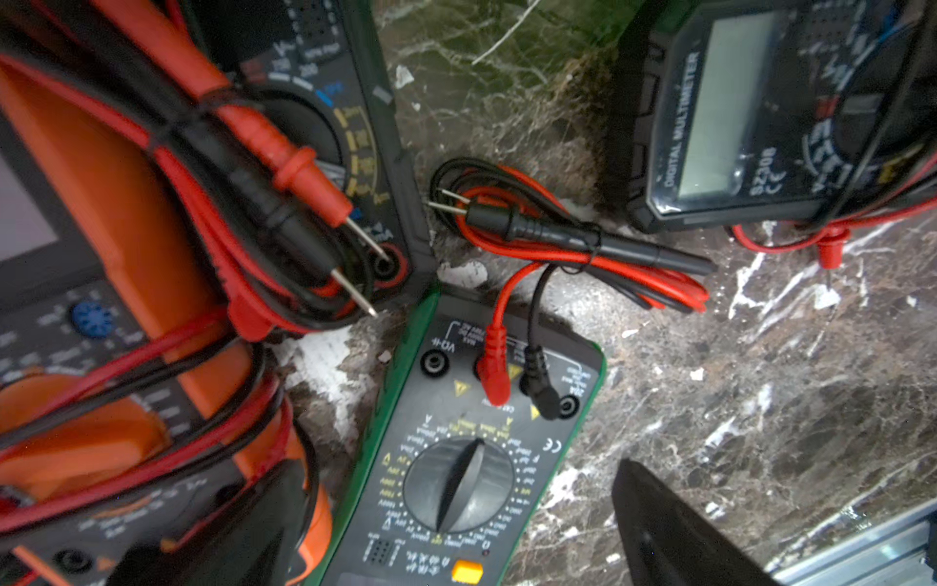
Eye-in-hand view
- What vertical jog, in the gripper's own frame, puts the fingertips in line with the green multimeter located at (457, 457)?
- 0.022 meters down.
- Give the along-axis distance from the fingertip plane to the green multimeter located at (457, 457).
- 0.023 meters.
